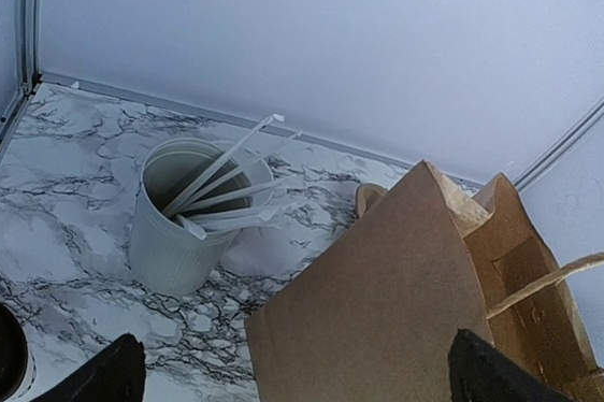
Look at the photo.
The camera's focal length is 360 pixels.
Compared with the fingertips, the brown paper bag near (351, 343) sits off to the side by 0.04 m right.
The gripper's remaining advance to be level with the brown paper bag near (351, 343) is 0.09 m.
